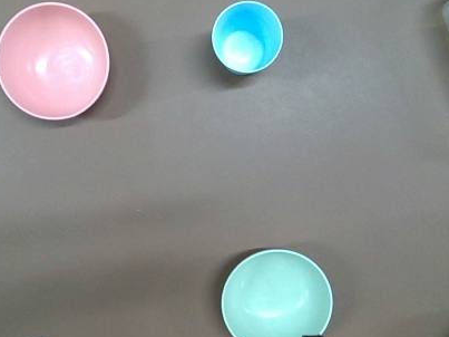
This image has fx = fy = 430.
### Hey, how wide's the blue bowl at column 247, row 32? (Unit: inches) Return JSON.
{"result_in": 3.2}

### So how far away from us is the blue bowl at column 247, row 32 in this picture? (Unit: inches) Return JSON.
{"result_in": 21.0}

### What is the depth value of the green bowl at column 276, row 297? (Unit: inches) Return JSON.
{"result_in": 22.5}

